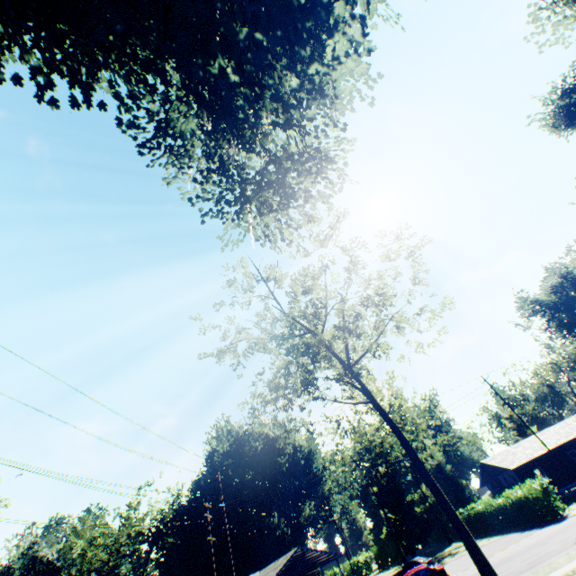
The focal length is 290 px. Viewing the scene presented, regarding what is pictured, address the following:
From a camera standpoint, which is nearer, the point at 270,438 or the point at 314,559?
the point at 314,559

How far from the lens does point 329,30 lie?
1060 cm

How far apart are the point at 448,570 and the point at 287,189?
122ft

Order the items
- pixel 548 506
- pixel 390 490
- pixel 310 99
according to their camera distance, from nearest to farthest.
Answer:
1. pixel 310 99
2. pixel 548 506
3. pixel 390 490

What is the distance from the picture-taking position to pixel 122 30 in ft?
27.9

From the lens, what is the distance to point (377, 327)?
55.2ft

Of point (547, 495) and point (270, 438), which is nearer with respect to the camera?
point (547, 495)

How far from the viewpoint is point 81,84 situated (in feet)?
32.6

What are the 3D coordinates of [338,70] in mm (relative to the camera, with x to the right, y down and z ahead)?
(2043, -8732, 11570)

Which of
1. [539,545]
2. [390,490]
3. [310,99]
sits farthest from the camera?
[390,490]

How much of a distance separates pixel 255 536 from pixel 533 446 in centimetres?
4205

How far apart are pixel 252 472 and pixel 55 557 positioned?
38639 mm

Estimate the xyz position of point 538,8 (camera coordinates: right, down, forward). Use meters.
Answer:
(14.32, -15.96, 16.45)

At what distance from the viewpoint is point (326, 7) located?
13055mm

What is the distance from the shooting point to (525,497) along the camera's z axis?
2822 cm

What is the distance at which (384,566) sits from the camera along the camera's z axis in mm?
68125

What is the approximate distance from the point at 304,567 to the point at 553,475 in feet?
102

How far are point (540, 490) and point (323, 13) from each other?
128 ft

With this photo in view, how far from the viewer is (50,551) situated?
49781 millimetres

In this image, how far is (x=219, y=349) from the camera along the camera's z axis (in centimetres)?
1925

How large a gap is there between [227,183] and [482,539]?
162 feet

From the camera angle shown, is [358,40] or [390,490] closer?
[358,40]

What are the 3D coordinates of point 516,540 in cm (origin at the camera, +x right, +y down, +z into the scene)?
(1988, 2200, 2509)
